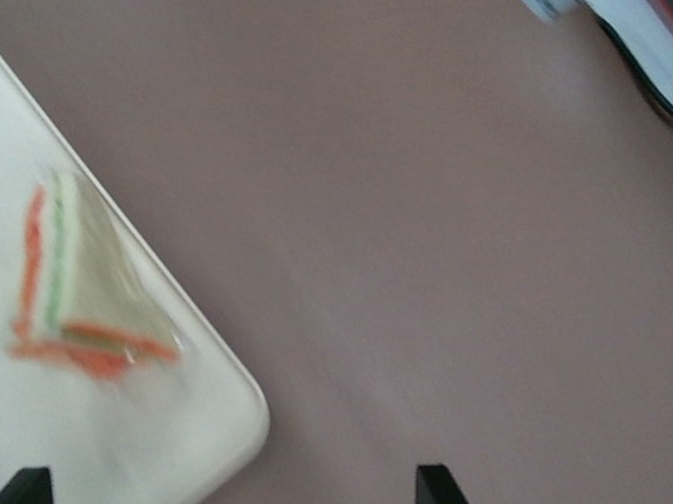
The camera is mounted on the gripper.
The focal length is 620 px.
the spot at x=652, y=351 range from camera ... 46cm
depth reading for the spot at x=415, y=164 ... 46cm
the spot at x=441, y=60 depth (from camera) ... 47cm
the spot at x=596, y=162 distance from viewpoint ... 47cm
